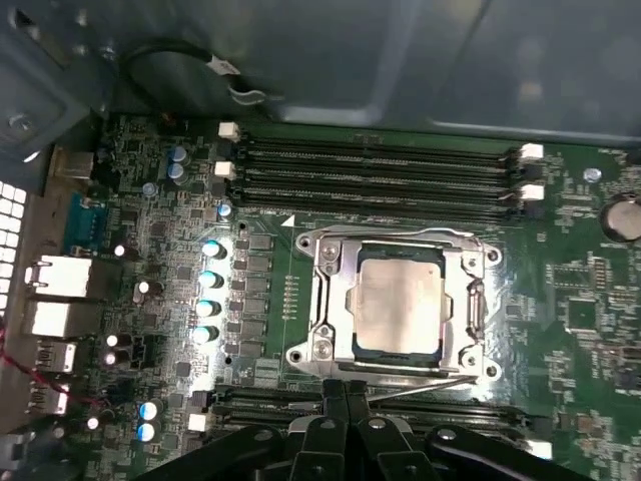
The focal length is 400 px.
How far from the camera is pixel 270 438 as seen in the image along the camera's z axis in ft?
0.343

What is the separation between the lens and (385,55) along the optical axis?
0.155 metres

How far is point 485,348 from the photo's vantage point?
0.190m

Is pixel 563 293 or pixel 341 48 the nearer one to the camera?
pixel 341 48

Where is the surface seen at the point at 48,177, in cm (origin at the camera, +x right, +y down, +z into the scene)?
(-12.0, -3.0, 17.5)

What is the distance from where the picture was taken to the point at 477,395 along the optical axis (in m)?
0.187

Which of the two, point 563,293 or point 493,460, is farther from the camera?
point 563,293

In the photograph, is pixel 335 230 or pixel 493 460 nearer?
pixel 493 460

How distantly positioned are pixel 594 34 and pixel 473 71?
0.040 metres

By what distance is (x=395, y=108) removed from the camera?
0.192 m

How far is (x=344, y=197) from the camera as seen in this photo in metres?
0.202

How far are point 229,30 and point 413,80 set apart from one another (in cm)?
7.7

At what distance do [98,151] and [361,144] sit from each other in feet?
0.439

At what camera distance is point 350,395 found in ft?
0.462

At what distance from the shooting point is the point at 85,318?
0.587ft

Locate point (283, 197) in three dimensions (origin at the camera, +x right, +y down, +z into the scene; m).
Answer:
(-0.017, -0.024, 0.200)

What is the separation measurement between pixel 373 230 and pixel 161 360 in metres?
0.120
